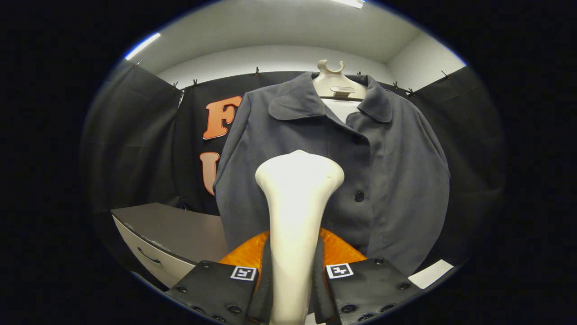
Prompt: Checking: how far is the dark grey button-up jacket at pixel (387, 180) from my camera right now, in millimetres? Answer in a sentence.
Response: In this image, the depth of the dark grey button-up jacket at pixel (387, 180) is roughly 200 mm.

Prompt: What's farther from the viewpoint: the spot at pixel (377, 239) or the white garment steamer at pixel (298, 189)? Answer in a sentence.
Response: Seen from the camera, of the spot at pixel (377, 239) and the white garment steamer at pixel (298, 189) the further one is the spot at pixel (377, 239).

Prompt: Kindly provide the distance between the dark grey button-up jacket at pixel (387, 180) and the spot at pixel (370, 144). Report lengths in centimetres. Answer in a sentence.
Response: The Euclidean distance from the dark grey button-up jacket at pixel (387, 180) to the spot at pixel (370, 144) measures 7 cm.

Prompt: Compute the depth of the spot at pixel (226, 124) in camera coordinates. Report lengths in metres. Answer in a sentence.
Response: The estimated depth of the spot at pixel (226, 124) from the camera is 0.86 m.

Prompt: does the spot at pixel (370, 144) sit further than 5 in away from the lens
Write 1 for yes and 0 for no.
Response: 1

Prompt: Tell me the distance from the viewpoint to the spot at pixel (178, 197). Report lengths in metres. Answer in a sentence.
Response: Relative to the camera, the spot at pixel (178, 197) sits at a depth of 0.84 m.

